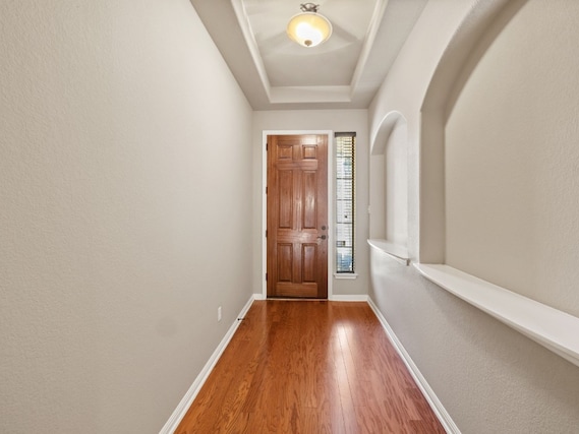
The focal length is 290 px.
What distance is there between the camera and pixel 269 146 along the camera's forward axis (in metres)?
4.02

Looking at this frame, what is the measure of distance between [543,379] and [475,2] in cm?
166

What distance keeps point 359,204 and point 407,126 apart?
5.55 ft

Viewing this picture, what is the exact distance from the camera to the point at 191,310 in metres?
1.94

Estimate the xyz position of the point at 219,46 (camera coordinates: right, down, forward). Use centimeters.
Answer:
(-58, -143, 241)

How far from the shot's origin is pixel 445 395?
5.39 feet

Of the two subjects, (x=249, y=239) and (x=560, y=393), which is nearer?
(x=560, y=393)

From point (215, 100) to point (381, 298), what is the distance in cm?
263

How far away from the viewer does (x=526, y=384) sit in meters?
1.04

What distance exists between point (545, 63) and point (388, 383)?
2067mm

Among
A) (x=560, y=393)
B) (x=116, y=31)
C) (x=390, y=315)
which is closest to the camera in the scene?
(x=560, y=393)

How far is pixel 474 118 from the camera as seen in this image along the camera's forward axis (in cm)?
158

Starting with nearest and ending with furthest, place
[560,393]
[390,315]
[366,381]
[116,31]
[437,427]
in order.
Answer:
[560,393], [116,31], [437,427], [366,381], [390,315]

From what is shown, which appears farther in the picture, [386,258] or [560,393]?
[386,258]

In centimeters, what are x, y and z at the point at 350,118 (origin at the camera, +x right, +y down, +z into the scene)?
(84, -135, 389)

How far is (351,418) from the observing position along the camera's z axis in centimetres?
171

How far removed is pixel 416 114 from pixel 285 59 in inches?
63.3

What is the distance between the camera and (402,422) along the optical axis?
167 centimetres

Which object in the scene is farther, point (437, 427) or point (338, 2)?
point (338, 2)

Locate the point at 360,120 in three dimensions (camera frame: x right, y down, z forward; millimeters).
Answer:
(979, -1319, 3870)

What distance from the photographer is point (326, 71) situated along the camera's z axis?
10.6 ft

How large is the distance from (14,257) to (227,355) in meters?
2.03

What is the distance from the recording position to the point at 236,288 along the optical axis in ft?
10.5
